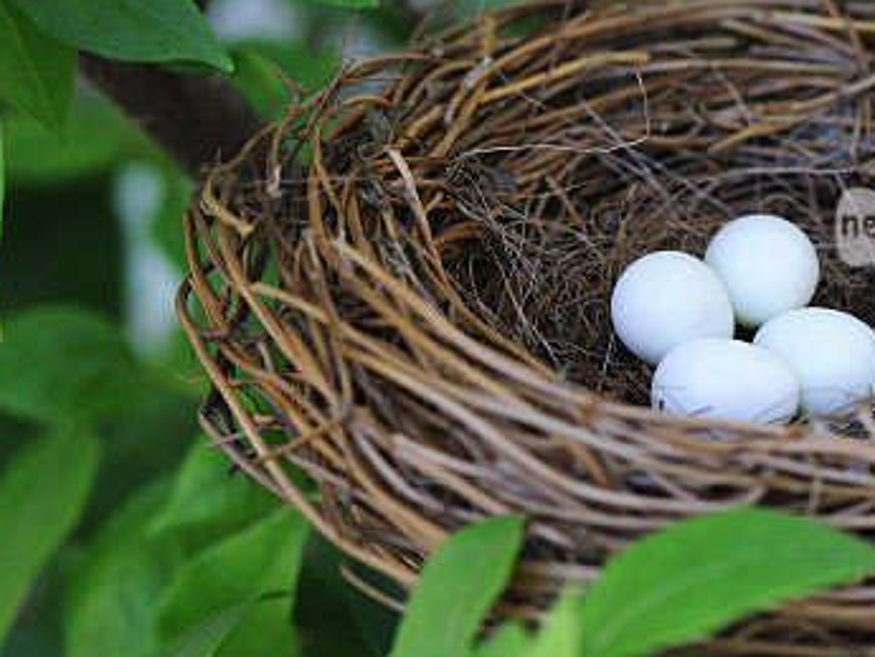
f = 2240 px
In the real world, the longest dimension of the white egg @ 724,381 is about 19 mm.
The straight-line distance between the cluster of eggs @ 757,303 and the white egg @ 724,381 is 34 mm.
